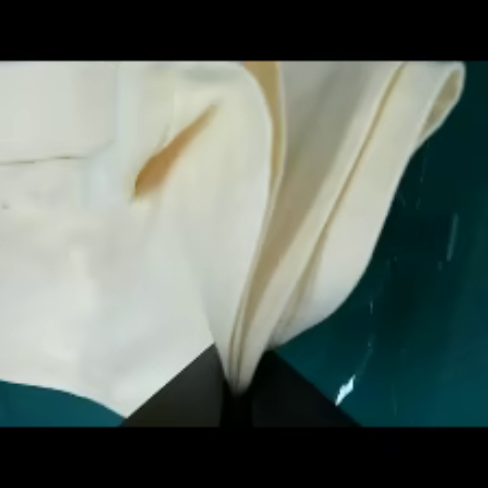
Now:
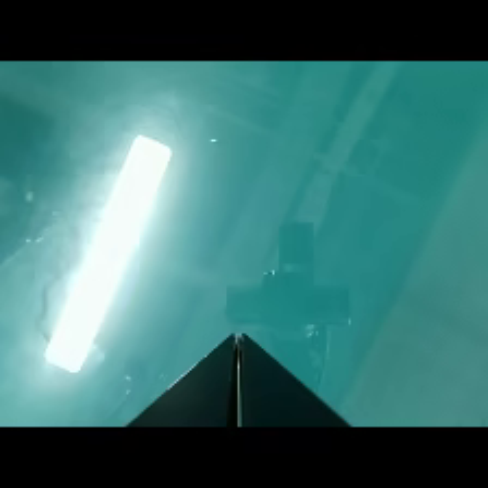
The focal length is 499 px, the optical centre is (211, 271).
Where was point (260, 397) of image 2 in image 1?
on the gripper
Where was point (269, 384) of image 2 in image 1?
on the gripper
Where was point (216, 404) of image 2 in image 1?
on the gripper
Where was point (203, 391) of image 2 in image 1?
on the gripper
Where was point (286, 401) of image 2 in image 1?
on the gripper
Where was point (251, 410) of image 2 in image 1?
on the gripper
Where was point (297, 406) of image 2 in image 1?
on the gripper
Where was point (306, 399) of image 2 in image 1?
on the gripper
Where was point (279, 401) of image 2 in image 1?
on the gripper
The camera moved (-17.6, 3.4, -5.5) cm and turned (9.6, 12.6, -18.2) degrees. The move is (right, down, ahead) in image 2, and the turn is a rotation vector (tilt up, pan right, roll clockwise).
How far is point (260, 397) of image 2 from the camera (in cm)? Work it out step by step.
Same point in image 1: it moves with the camera, so can't triangulate
Estimated depth ≈ 11.8 cm
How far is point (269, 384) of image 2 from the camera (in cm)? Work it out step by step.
Same point in image 1: it moves with the camera, so can't triangulate
Estimated depth ≈ 12.5 cm
